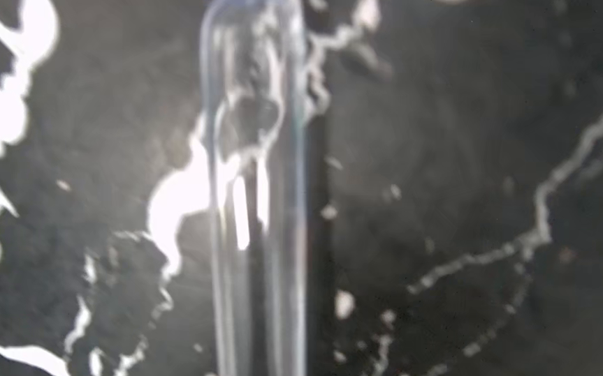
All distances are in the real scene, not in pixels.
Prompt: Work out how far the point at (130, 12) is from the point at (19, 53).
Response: Best guess: 1.9 cm.

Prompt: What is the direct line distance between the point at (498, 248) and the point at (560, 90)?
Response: My estimate is 2.0 cm.

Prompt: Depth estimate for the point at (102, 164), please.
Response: Close to 7.2 cm.

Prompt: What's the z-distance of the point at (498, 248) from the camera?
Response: Close to 6.6 cm.

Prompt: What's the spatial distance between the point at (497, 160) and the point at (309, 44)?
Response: Roughly 2.8 cm.

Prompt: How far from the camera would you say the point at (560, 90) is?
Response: It's 6.0 cm away.

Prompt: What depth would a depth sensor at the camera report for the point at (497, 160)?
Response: 6.3 cm.

